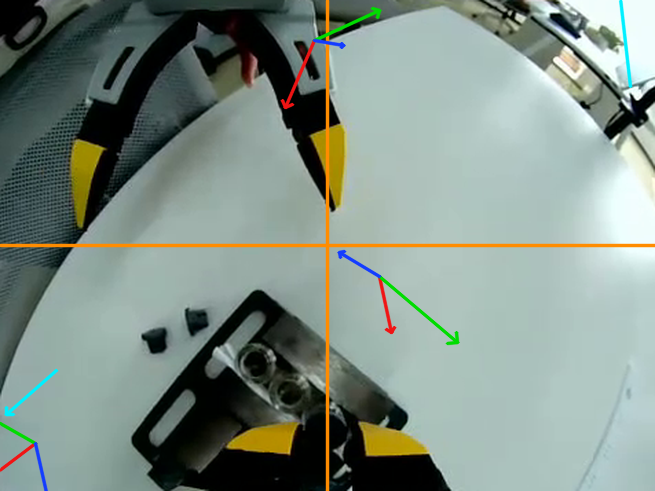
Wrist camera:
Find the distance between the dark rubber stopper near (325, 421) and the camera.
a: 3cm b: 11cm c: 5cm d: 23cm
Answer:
b
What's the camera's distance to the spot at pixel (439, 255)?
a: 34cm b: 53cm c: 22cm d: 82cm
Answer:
c
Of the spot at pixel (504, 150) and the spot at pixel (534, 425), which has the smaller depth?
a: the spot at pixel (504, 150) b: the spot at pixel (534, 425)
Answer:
b
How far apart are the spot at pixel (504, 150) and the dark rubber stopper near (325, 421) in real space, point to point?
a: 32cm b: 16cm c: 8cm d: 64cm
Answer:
a
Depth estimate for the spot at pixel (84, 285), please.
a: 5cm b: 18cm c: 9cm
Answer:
b
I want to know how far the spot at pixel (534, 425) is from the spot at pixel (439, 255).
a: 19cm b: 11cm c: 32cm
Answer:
a
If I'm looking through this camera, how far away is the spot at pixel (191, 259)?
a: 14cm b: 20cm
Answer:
b
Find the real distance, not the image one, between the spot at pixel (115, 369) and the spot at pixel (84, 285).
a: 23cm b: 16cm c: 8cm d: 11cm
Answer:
c
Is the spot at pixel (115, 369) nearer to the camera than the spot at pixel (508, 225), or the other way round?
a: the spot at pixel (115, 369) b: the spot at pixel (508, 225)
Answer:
a
